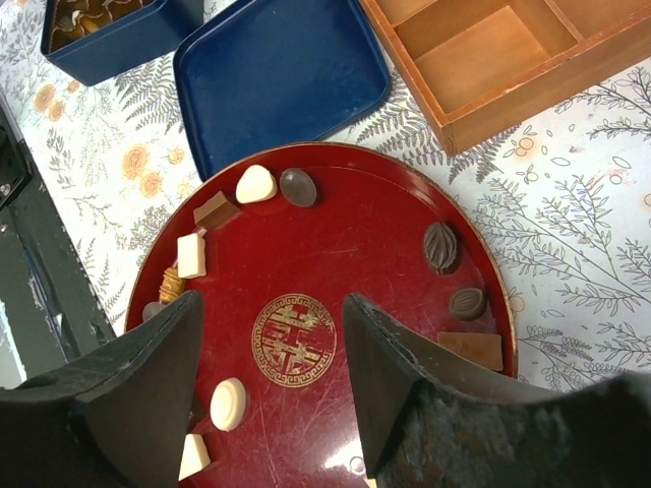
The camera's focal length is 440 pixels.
Camera distance of the chocolate at (439, 239) in mm? Leave out the unit. 288
camera to the blue box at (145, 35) distance pls
Use mm. Leave out the unit. 455
Compared with the jaws, is the glossy red plate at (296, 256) on the left or the right? right
you're the gripper. is the lid at (281, 68) less than 720mm from your fingertips? Answer yes or no. Yes.
After a 320mm push forward along its pointing axis, is the end effector still shy of the glossy red plate? Answer yes or no. No.
What is the lateral distance, with direction, from the gripper tips to the blue box in mm? left: 134
How much left-right adjustment before the fingers are lined up with the chocolate at (439, 239) in mm? right: 109
